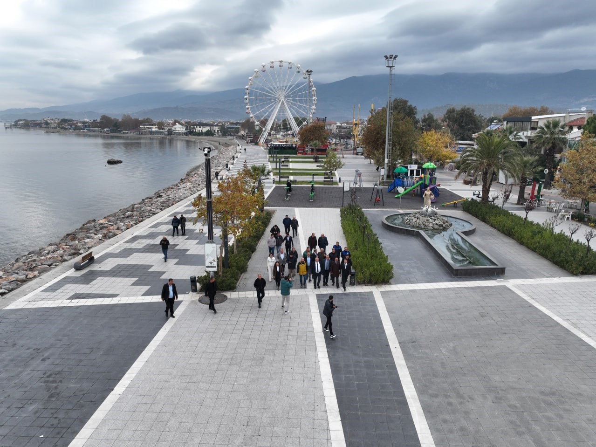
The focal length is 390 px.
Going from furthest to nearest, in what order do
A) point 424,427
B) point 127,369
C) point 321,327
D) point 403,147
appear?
point 403,147 > point 321,327 > point 127,369 > point 424,427

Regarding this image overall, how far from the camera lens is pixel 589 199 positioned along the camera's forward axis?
79.7 ft

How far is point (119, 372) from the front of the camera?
926cm

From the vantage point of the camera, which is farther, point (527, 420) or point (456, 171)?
point (456, 171)

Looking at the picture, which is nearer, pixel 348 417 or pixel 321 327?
pixel 348 417

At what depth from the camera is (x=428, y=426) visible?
7.63m

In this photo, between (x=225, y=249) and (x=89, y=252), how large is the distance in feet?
21.0

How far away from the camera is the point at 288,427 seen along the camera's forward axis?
24.7 feet

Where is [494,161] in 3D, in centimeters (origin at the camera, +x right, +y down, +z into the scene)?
(1290, -411, 2598)

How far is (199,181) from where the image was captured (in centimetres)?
4847

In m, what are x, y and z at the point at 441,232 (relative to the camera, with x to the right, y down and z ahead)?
(7.74, 0.50, 21.37)

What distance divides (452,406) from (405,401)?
95 cm

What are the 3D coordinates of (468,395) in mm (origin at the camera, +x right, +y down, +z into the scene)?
(3686, 3707, 8538)

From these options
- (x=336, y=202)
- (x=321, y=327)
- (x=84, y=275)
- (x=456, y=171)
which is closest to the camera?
(x=321, y=327)

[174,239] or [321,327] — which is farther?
[174,239]

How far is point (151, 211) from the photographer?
31.0 m

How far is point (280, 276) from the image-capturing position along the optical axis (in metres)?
14.2

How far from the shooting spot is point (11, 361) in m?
9.67

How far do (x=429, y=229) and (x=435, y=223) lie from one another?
0.57 m

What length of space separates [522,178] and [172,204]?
27458mm

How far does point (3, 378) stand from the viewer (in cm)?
902

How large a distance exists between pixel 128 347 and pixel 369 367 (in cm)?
621

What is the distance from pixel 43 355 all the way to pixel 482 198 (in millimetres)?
25894
